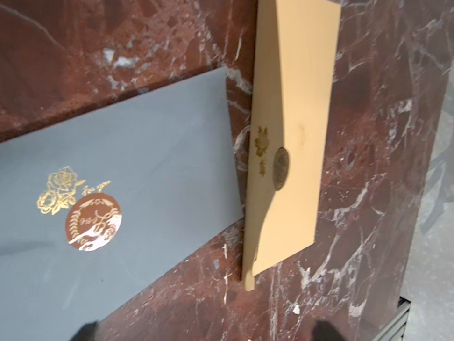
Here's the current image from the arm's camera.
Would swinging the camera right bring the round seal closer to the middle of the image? No
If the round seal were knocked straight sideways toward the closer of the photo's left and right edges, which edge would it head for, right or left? Left
